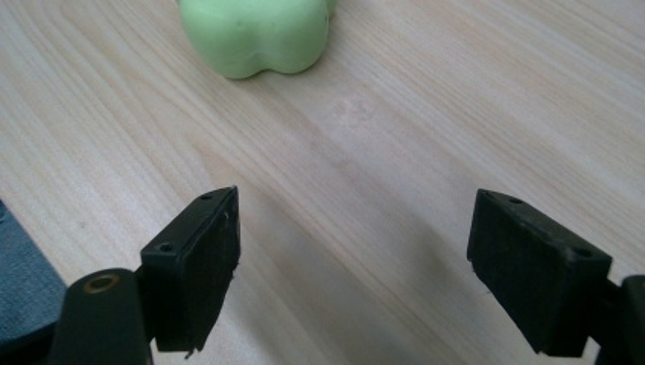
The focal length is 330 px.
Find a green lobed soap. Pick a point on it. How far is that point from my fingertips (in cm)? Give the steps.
Where the fingertips would meet: at (347, 207), depth: about 11.2 cm
Green lobed soap: at (257, 35), depth: about 11.4 cm
Ahead = object depth - fingertip depth = 11.4 - 11.2 = 0.2 cm
Right of the fingertips: about -3.1 cm
Down from the fingertips: about -5.9 cm
Distance = sqrt(ahead^2 + right^2 + down^2) = sqrt(0.2^2 + (-3.1)^2 + (-5.9)^2) = 6.7 cm
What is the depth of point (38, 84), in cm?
14.3
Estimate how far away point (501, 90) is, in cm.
13.4
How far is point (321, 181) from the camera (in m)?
0.127
